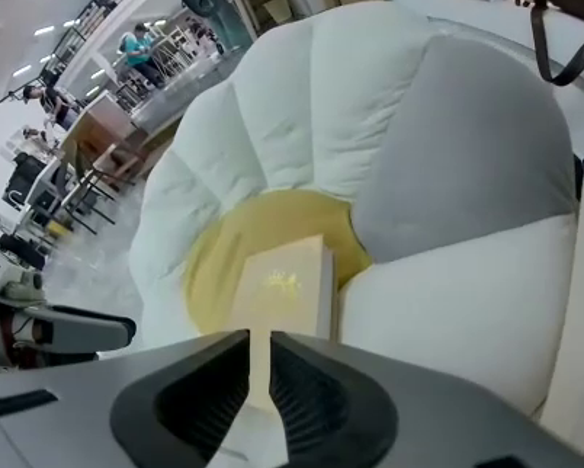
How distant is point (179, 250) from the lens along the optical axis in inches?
19.95

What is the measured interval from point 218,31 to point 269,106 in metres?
2.168

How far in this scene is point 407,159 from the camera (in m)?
0.272

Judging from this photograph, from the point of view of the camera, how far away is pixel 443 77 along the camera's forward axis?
21.6cm

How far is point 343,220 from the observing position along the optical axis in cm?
39.9

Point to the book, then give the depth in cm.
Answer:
(286,287), 28.8 cm

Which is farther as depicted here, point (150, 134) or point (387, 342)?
point (150, 134)

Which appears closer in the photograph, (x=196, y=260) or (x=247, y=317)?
(x=247, y=317)

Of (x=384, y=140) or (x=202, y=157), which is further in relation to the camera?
(x=202, y=157)

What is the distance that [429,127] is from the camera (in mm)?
239

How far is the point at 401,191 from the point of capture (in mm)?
281

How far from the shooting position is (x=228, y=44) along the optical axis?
172.1cm

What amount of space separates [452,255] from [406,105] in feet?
0.683

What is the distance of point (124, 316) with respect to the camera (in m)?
0.867

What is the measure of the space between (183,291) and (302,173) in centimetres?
38.6

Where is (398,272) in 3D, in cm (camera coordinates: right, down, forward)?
(13.4, 4.8, 26.5)

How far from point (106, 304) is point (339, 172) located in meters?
1.382

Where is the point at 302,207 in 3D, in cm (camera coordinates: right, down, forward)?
(2.3, -5.5, 44.5)
